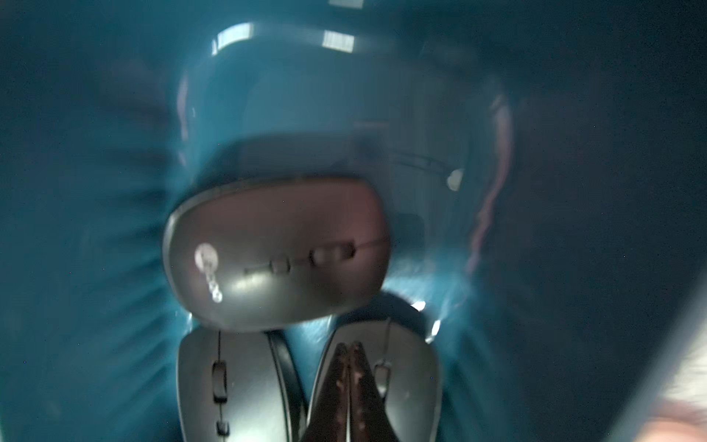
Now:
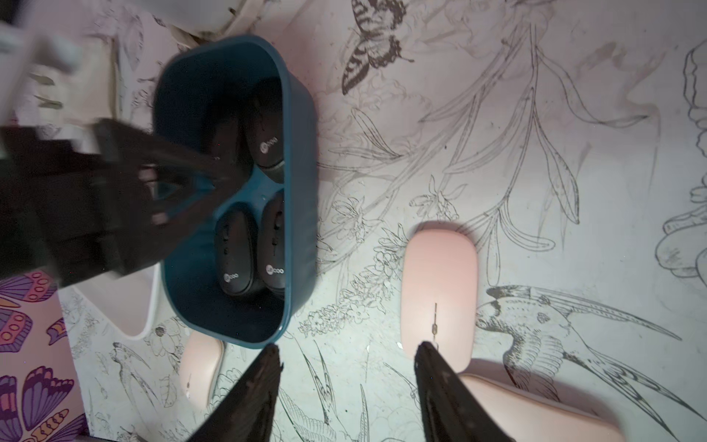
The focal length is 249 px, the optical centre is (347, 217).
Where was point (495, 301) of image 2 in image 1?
out of view
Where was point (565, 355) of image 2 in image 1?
out of view
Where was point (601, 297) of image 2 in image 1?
out of view
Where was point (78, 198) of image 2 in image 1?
moved
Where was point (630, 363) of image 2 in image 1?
out of view
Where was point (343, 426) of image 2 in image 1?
out of view
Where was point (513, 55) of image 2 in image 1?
out of view
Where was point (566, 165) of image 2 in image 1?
out of view
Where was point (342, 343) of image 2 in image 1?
out of view
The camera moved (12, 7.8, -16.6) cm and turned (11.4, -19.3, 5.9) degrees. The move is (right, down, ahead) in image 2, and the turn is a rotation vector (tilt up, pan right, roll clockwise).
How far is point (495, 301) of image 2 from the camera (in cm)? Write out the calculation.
Same point in image 1: out of view, so can't triangulate
Estimated depth ≈ 19.9 cm
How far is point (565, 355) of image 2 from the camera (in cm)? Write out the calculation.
Same point in image 1: out of view, so can't triangulate
Estimated depth ≈ 18.4 cm
